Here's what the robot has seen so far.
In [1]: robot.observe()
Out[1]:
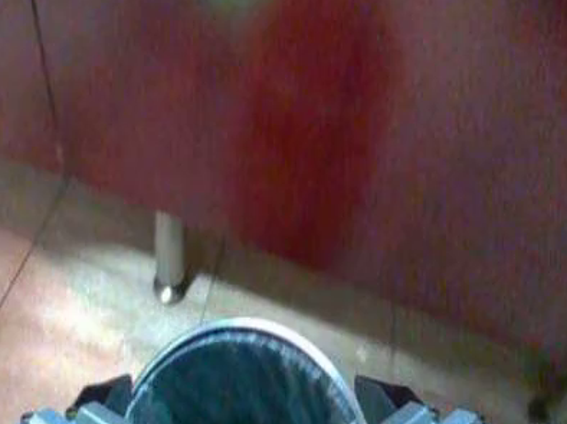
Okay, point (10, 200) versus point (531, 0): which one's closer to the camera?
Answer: point (531, 0)
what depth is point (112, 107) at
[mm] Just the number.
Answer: 503
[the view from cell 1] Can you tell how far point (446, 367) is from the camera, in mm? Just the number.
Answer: 780
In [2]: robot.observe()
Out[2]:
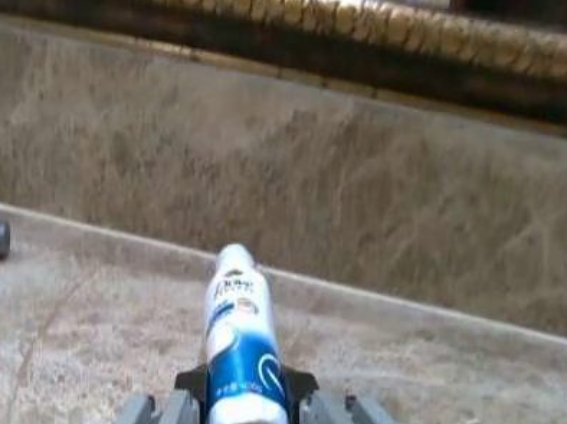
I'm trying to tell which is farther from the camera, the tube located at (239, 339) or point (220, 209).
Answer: point (220, 209)
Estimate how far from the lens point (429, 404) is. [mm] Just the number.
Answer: 310
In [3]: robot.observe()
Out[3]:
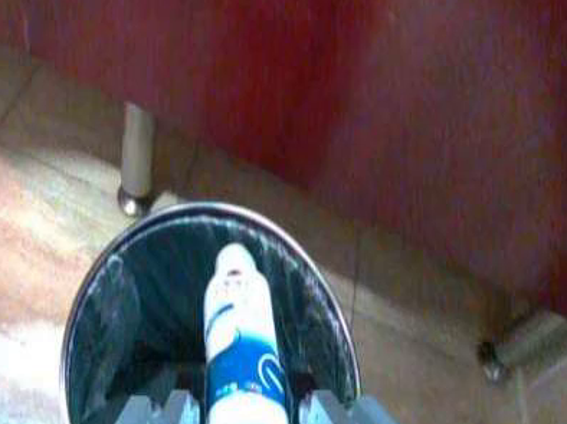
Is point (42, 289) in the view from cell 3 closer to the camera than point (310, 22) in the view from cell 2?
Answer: No.
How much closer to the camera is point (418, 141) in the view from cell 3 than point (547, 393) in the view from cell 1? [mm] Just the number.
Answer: 262
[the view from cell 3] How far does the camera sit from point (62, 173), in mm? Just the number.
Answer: 687
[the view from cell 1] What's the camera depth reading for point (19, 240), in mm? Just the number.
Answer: 729
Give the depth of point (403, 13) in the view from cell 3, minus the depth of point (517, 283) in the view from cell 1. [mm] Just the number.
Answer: -87
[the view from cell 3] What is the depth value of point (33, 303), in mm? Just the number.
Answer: 576
